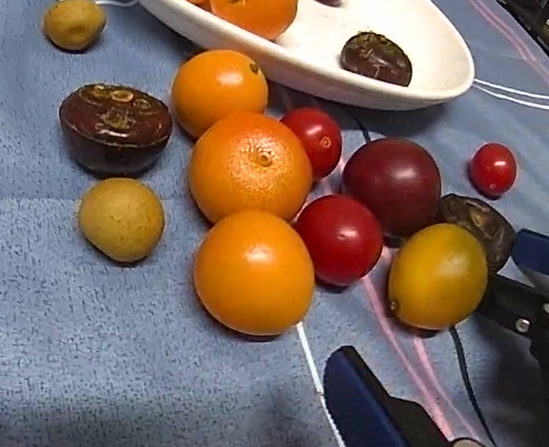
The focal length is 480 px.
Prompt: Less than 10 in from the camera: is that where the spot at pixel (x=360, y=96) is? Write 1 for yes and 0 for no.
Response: 1

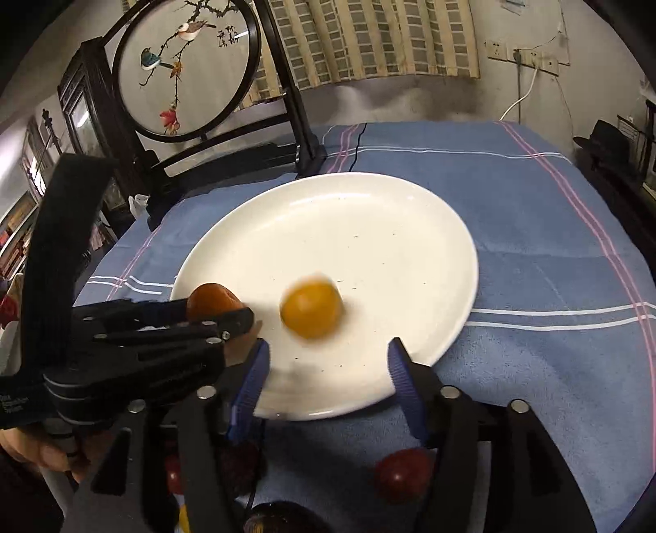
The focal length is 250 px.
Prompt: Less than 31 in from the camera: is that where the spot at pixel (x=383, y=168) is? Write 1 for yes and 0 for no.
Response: 1

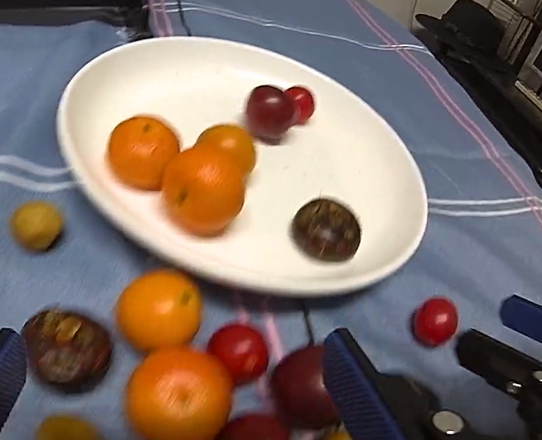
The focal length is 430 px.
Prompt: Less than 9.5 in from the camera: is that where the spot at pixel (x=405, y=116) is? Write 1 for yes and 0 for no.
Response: 0

